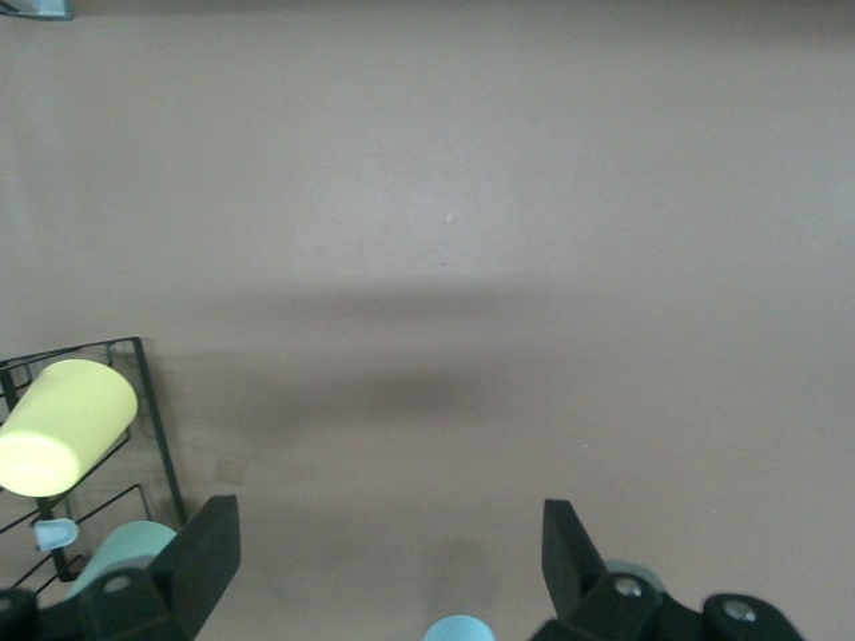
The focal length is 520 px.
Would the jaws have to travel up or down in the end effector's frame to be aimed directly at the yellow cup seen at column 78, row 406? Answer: down
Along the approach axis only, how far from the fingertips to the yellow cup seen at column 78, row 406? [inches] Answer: 8.3
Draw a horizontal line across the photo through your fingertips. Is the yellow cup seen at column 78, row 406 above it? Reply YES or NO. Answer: YES
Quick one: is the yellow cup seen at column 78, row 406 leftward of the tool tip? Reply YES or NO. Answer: YES
